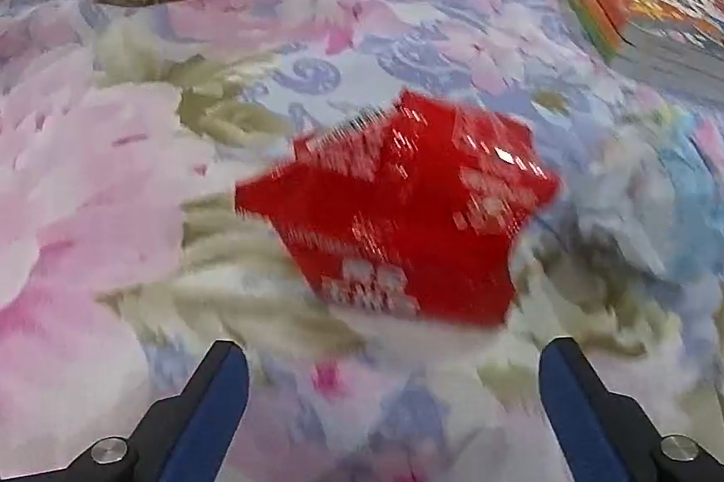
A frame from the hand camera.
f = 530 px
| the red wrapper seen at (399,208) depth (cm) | 12.7 |
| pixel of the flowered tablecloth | (12,228) |
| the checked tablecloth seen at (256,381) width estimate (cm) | checked tablecloth not found |
